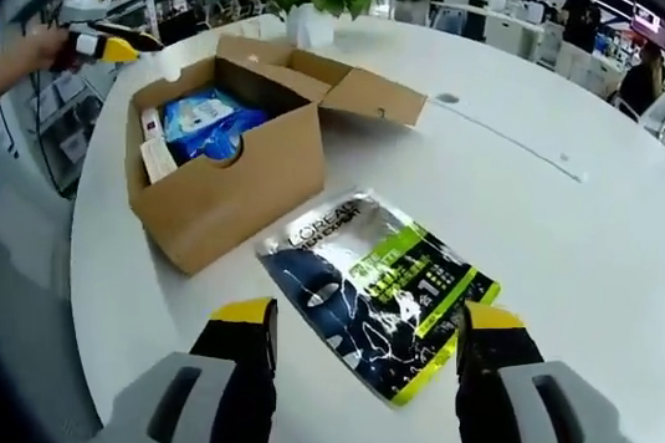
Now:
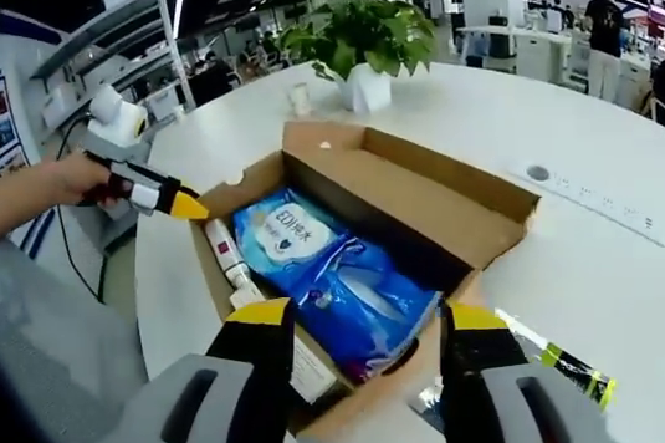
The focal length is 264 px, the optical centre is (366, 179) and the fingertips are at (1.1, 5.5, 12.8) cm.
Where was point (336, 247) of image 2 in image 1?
[229, 116]
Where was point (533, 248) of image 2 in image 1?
[419, 146]
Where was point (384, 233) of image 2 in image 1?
[269, 103]
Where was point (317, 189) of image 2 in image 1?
[236, 86]
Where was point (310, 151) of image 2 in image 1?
[238, 57]
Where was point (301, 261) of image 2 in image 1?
[202, 128]
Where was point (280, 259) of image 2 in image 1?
[190, 130]
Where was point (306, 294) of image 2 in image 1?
[197, 146]
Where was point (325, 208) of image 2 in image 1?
[237, 99]
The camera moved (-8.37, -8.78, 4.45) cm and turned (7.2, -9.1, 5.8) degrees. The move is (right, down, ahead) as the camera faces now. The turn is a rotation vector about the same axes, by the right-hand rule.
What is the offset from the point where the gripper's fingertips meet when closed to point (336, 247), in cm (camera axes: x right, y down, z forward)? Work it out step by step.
In image 1: (229, 116)
Lens distortion: too large to triangulate
Depth ≈ 24.5 cm
Right of the camera ≈ -2.8 cm
Down from the camera ≈ 6.5 cm
From the fingertips = (right, down, depth) − fingertips = (-2.8, 6.5, 24.5) − (1.1, 5.5, 12.8) = (-3.9, 1.0, 11.7) cm
Would the fingertips close on that exact spot? no
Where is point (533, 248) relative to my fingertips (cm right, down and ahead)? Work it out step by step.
In image 1: (419, 146)
Lens distortion: too large to triangulate
Depth ≈ 24.9 cm
Right of the camera ≈ 19.0 cm
Down from the camera ≈ 7.7 cm
From the fingertips = (right, down, depth) − fingertips = (19.0, 7.7, 24.9) − (1.1, 5.5, 12.8) = (17.9, 2.2, 12.1) cm
Would the fingertips close on that exact spot? no
